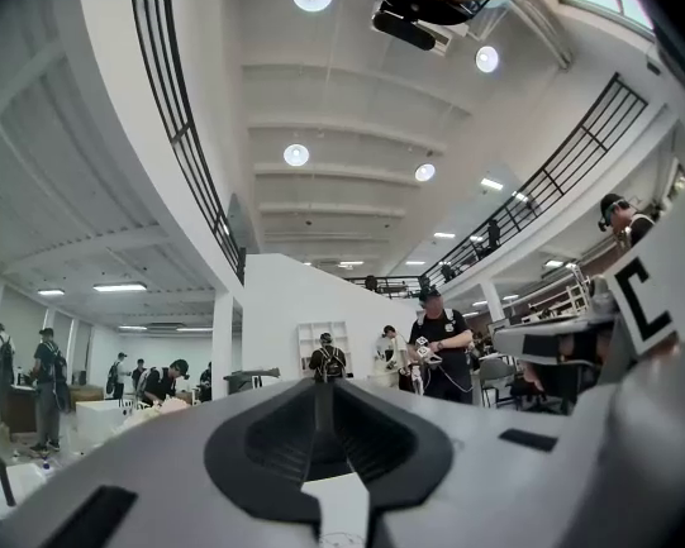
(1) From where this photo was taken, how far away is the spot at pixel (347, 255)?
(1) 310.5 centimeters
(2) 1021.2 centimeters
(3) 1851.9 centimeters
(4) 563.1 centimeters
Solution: (2) 1021.2 centimeters
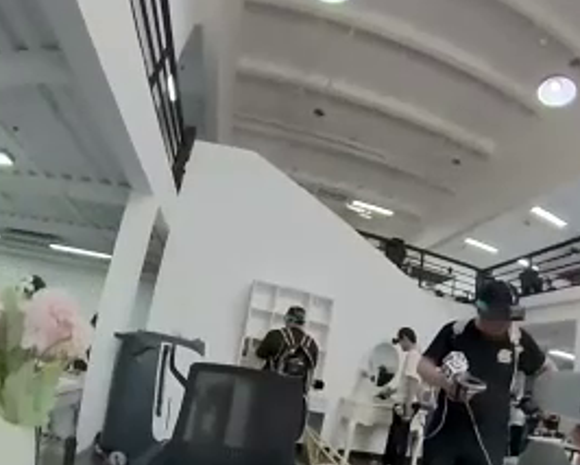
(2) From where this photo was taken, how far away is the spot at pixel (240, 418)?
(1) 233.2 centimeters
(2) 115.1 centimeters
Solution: (2) 115.1 centimeters
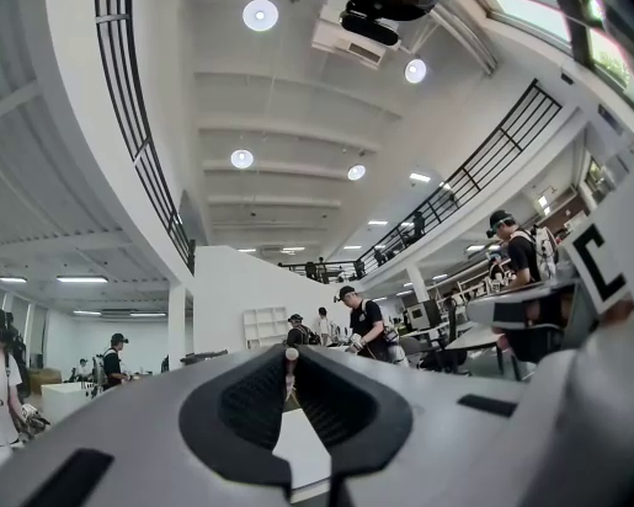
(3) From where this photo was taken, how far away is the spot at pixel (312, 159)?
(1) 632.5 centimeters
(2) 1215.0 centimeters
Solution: (1) 632.5 centimeters
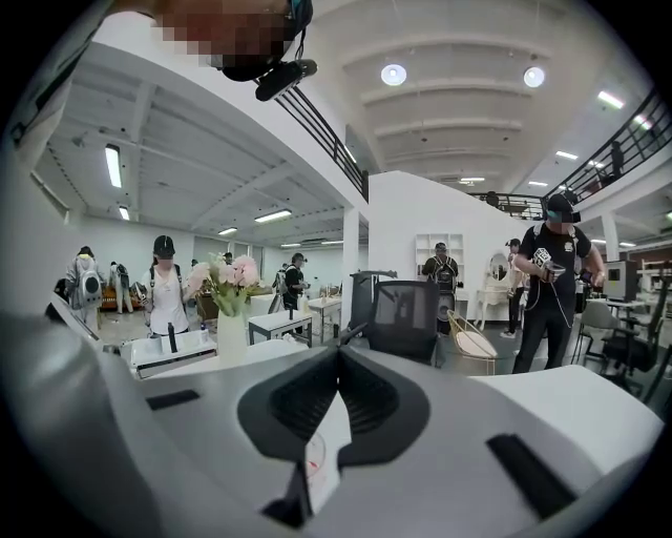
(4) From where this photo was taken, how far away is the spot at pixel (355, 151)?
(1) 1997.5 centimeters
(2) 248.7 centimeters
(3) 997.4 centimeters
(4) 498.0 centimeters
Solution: (4) 498.0 centimeters
